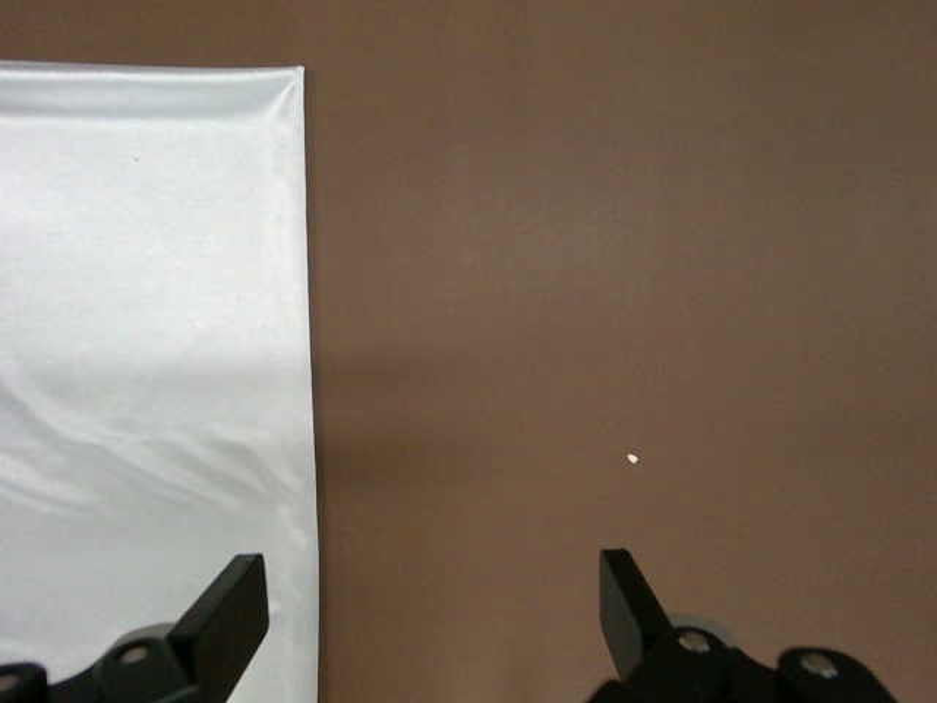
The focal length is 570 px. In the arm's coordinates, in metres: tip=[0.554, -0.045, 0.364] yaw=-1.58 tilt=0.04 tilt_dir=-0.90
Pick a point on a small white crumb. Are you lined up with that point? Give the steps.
Small white crumb: pixel (630, 457)
Where the gripper would land: (445, 381)
Gap right in the image ≈ 0.177 m
Gap up in the image ≈ -0.078 m
Image right, in the arm's axes = (cos(yaw), sin(yaw)) = (cos(-1.58), sin(-1.58)) = (-0.009, -1.000)
Image up, in the arm's axes = (-sin(yaw), cos(yaw)) = (1.000, -0.009)
Move = gap right · image right + gap up · image up = 0.177 · (-0.009, -1.000) + (-0.078) · (1.000, -0.009) = (-0.080, -0.176) m
New position = tip + move = (0.554, -0.045) + (-0.080, -0.176) = (0.474, -0.221) m
Distance to move = √((-0.080)² + (-0.176)²) = 0.193 m
Lined up (within 0.02 m)? 0.193 ≥ 0.02, so no
